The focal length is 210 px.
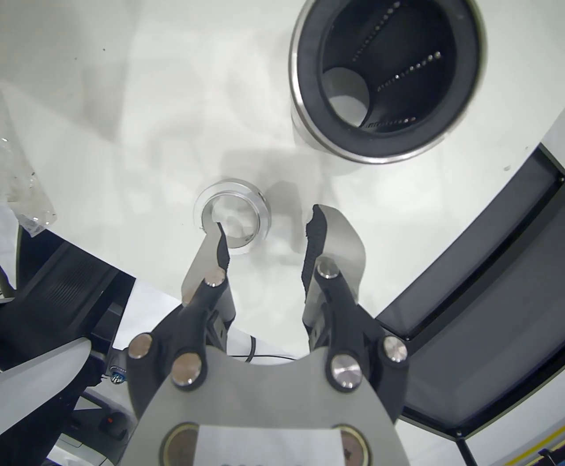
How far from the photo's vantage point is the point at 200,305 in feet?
0.251

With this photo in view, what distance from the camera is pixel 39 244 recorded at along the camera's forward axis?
1.702ft

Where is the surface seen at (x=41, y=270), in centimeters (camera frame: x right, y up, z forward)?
(-55.6, -10.8, 48.8)

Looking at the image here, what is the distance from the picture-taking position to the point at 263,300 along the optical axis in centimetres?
16.8

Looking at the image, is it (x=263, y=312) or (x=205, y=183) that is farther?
(x=263, y=312)

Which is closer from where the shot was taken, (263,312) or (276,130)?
(276,130)

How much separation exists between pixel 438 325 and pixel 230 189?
50.8 cm

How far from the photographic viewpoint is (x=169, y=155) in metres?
0.136

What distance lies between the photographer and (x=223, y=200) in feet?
0.462

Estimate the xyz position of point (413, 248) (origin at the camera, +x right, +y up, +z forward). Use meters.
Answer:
(0.096, -0.015, 0.137)

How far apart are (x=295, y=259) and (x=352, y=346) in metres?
0.088

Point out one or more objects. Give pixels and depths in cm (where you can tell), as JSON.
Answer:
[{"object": "dark open cup", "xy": [388, 75], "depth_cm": 8.4}, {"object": "small metal ring", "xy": [234, 215]}]

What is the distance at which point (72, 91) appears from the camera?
0.128 metres

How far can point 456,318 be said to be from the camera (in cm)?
38.6

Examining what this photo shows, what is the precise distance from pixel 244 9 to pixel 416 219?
154 millimetres

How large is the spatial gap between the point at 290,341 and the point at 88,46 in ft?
0.828

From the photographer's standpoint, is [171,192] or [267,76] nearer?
[267,76]

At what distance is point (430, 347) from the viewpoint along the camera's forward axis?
41.6 centimetres
